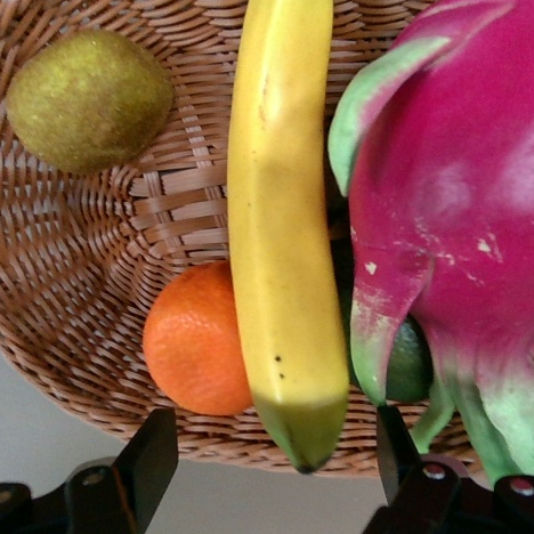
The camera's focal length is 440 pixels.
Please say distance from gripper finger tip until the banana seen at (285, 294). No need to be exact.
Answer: 5 cm
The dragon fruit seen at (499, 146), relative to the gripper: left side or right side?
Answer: right
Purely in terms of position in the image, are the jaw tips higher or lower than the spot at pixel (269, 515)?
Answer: higher
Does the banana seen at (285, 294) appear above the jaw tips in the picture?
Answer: yes
